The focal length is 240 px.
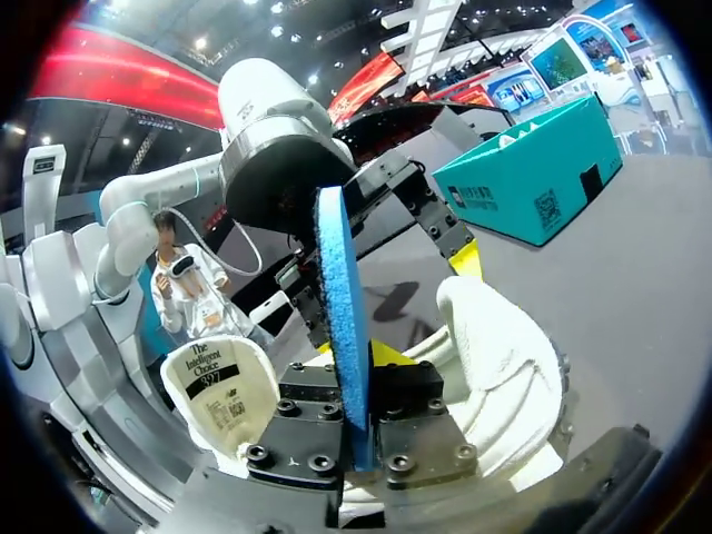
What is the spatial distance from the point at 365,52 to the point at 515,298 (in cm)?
676.2

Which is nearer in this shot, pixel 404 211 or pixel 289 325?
pixel 289 325

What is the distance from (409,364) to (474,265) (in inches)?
2.62

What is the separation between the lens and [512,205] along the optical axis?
0.882 feet

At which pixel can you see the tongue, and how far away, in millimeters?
[217,385], 93 millimeters

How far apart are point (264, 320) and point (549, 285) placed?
221.3 cm

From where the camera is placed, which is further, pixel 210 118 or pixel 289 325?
pixel 210 118

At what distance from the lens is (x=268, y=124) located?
0.342 ft

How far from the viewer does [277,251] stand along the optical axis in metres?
2.59

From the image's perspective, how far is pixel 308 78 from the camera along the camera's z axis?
461.5 cm

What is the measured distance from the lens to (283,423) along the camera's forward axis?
52mm

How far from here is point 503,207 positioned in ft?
0.98

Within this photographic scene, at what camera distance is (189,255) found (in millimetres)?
1162

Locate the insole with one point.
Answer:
[339,300]

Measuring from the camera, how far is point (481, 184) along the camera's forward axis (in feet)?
1.08

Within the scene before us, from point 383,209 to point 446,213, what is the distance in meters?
2.47

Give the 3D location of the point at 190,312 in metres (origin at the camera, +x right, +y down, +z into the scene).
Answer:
(-0.961, 0.316, 1.054)

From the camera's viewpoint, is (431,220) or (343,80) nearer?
(431,220)

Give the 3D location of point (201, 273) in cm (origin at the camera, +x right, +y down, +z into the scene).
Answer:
(-94.3, 10.1, 117.0)
